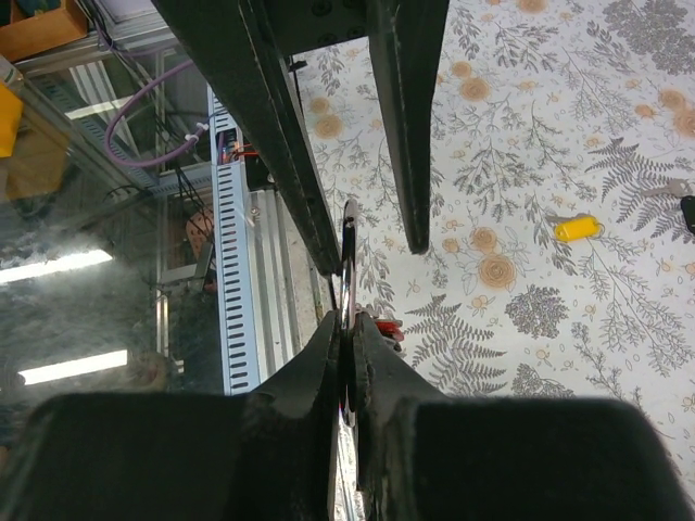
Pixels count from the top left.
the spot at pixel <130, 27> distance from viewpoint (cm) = 69.4
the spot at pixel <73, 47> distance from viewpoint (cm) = 69.1
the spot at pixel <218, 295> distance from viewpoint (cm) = 49.7
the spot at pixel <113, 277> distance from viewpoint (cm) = 52.4
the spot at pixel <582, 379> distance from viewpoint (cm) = 41.6
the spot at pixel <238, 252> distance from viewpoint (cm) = 51.5
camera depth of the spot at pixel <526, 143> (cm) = 52.5
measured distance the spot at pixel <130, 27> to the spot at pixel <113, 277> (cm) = 44.8
